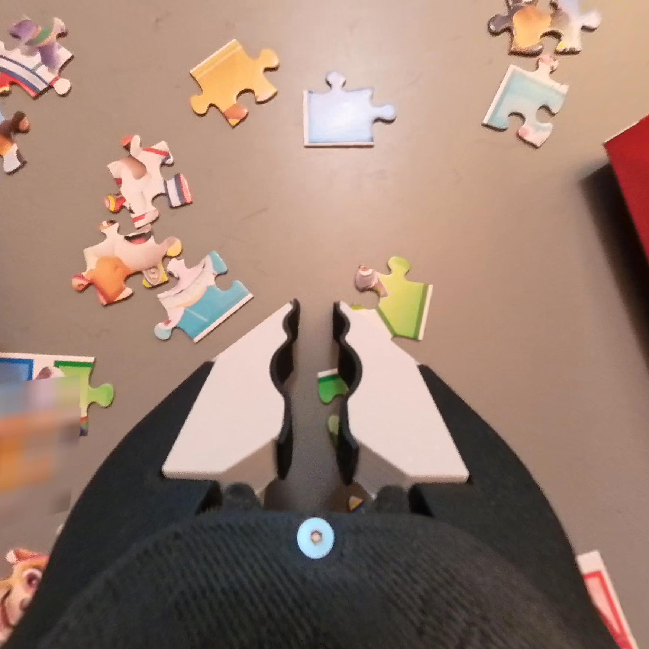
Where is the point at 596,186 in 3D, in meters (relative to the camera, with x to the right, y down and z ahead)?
(0.145, -0.074, 0.165)

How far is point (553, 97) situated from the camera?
0.168 meters

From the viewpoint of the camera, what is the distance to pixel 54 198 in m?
0.160

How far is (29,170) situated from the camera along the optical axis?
161 mm

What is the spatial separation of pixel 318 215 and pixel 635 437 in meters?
0.196

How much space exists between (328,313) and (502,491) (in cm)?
10.9

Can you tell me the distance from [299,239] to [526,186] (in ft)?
0.410

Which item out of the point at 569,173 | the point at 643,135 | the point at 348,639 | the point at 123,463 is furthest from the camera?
the point at 569,173

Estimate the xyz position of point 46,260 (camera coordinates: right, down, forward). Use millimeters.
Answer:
(-149, -34, 157)

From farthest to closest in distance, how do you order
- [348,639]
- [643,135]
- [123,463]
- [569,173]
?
[569,173] → [643,135] → [123,463] → [348,639]

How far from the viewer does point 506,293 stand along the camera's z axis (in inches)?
6.27

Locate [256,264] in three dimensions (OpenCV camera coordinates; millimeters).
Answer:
(-36, -32, 159)

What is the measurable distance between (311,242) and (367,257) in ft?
0.102

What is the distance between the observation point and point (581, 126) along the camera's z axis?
6.62 inches

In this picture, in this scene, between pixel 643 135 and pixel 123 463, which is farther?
pixel 643 135

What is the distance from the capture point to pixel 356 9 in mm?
173

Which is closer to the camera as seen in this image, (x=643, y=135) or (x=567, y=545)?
(x=567, y=545)

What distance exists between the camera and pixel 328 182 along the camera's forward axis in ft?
0.537

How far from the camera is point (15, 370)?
151 mm

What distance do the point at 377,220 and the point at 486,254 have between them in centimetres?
6.0

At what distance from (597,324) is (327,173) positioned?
0.161m

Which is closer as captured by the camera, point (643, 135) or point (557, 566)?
point (557, 566)

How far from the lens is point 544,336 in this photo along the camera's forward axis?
0.157 m
